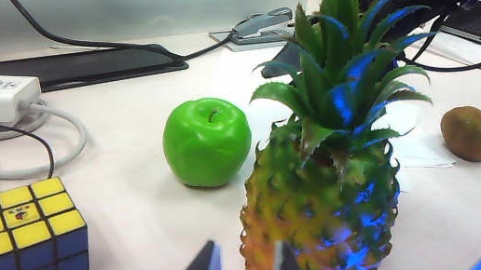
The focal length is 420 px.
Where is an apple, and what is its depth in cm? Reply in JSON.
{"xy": [207, 136], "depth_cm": 35.9}
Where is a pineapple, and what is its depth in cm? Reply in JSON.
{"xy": [322, 185], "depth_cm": 23.8}
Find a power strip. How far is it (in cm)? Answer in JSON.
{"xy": [7, 96], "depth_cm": 40.9}
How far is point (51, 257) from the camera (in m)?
0.249
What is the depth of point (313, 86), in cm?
22.8
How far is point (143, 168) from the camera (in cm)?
40.4
